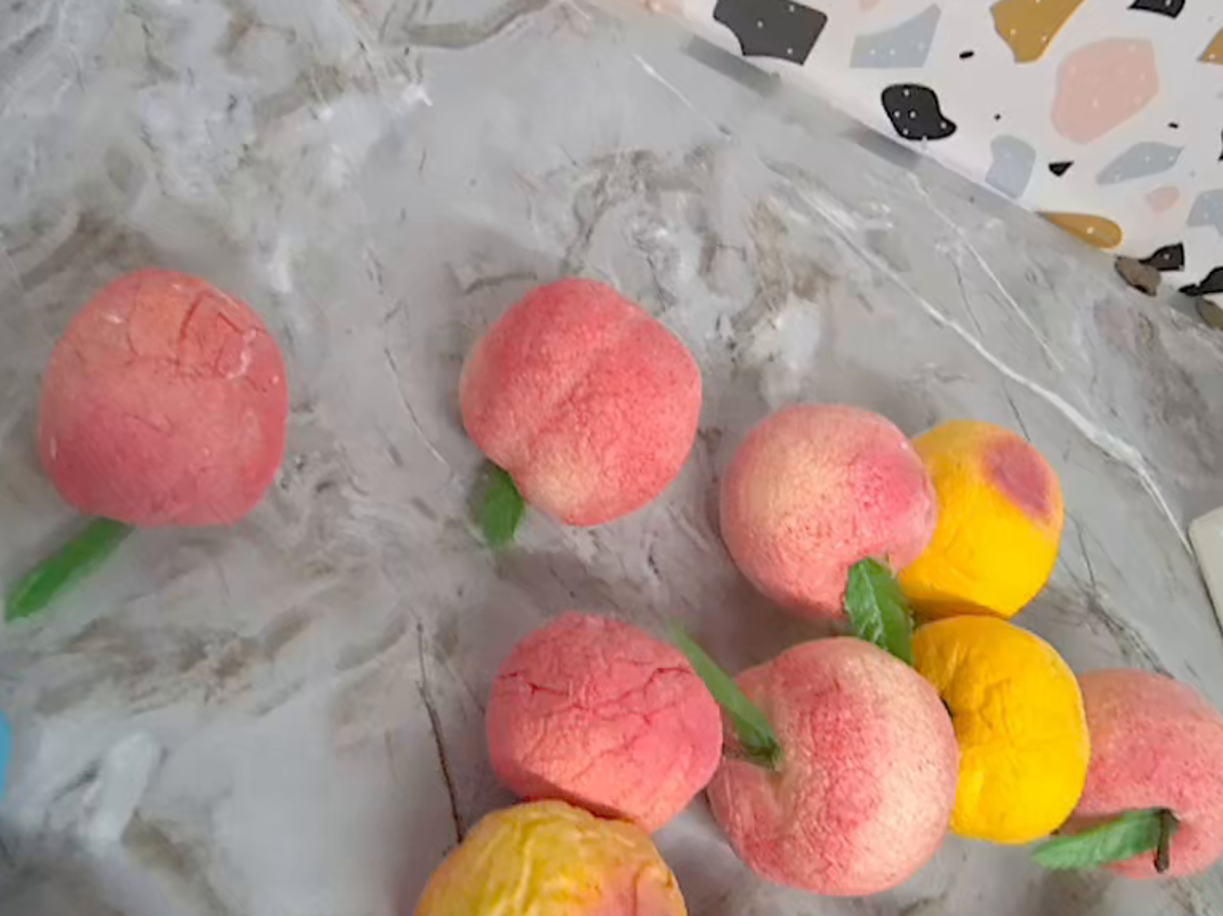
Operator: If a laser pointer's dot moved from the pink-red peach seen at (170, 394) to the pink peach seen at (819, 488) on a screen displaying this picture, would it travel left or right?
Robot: right
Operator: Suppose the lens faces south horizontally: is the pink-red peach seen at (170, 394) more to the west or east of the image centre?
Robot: east
